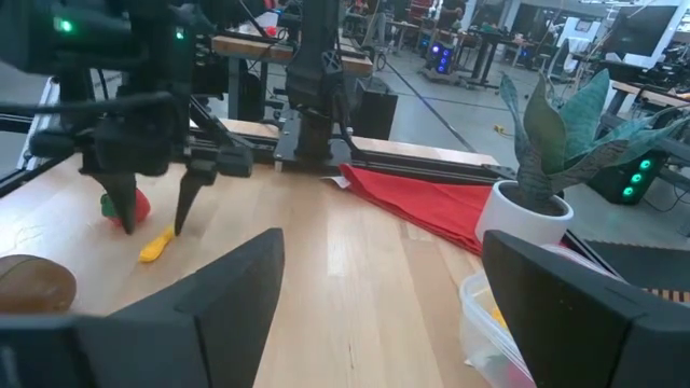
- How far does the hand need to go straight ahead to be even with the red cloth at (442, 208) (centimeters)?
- 39 cm
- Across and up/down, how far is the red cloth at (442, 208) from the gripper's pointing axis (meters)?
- 0.14 m to the right, then 0.16 m down
